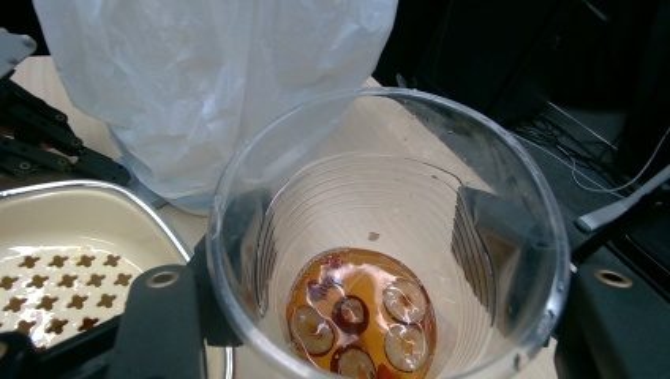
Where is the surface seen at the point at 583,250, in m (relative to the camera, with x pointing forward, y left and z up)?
(0.930, -0.680, -0.167)

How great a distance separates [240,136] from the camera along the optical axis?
0.229 metres

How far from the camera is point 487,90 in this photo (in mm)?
1615

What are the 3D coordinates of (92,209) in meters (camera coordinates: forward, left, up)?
(0.165, 0.117, -0.010)

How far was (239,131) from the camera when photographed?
22.5cm

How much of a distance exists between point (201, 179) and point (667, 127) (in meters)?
2.163

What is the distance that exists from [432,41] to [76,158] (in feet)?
5.733

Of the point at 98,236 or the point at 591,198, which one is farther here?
the point at 591,198

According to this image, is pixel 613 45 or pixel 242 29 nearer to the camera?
pixel 242 29

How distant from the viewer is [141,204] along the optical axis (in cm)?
16.3

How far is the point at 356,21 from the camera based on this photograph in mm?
216

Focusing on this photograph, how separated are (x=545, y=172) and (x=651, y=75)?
0.638m

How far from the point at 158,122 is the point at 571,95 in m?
2.378

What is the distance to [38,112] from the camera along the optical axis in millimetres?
260

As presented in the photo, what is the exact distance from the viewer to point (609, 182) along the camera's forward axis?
1.763 metres

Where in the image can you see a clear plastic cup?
[387,237]

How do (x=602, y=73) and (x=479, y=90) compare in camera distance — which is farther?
(x=602, y=73)

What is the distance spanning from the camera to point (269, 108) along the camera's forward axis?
0.227 meters
